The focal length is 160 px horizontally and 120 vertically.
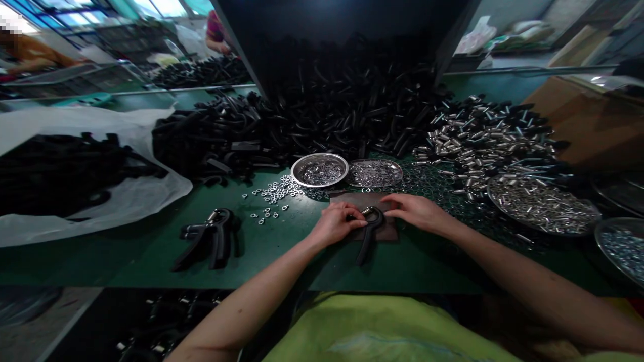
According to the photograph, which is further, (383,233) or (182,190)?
(182,190)

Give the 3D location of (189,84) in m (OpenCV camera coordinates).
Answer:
(-0.940, -0.919, 1.232)

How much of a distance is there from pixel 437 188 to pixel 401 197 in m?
0.192

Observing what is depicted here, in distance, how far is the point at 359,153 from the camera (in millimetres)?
500

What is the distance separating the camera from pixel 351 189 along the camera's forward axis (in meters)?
0.434

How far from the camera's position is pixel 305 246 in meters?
0.260

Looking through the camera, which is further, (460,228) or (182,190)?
(182,190)

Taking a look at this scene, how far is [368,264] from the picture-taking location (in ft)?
1.011

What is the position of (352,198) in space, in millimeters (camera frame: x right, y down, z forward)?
(80, 61, 402)

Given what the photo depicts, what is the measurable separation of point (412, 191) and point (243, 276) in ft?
1.506

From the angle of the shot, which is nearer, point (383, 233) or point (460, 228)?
point (460, 228)

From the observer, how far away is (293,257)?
0.829 ft

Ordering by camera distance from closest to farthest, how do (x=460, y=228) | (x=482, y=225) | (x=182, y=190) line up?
(x=460, y=228) < (x=482, y=225) < (x=182, y=190)

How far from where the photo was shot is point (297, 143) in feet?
1.763

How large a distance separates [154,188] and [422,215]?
29.98 inches

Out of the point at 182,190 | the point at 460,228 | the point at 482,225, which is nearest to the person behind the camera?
the point at 460,228

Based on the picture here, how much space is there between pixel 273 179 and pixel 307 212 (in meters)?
0.192

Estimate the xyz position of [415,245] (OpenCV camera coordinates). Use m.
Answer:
(0.196, 0.180, 0.314)

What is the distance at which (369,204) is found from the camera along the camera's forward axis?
374 millimetres

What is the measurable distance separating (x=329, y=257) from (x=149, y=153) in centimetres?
65.0

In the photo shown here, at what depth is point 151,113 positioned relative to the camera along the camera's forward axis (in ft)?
1.745

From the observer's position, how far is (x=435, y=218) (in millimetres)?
231

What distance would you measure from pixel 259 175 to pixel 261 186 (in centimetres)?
5.8
